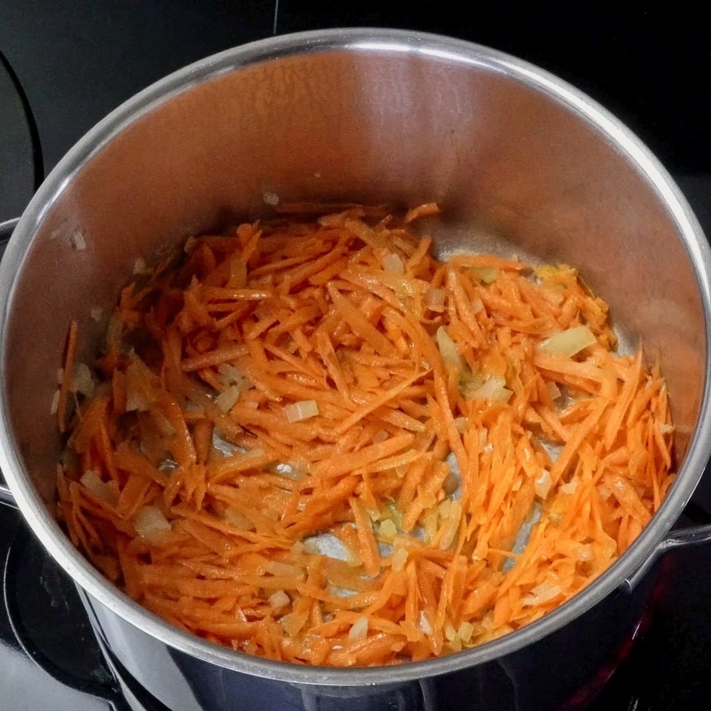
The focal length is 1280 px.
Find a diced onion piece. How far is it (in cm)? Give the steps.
Pixel: (569, 341)
Edge pixels: (540, 348), (593, 335)
Apparent size = √((593 − 540)² + (348 − 335)²) = 55 px
True size ≈ 1.9 cm
Depth = focal length × true size ÷ apparent size = 1280 × 1.9 ÷ 55 = 44.2 cm
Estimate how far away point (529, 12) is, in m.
0.473
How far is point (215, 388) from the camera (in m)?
0.453
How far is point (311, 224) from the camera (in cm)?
47.9
